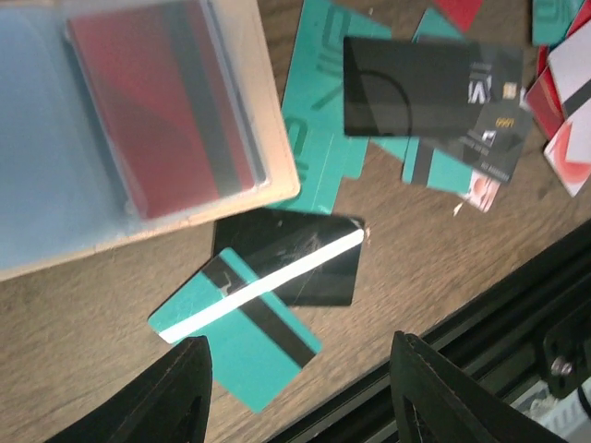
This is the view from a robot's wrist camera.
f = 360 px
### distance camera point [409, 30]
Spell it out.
Eight inches.

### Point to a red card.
[162, 101]

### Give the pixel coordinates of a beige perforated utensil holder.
Beige perforated utensil holder not visible.

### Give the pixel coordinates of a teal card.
[235, 328]

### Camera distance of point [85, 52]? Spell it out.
Six inches.

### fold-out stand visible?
No.

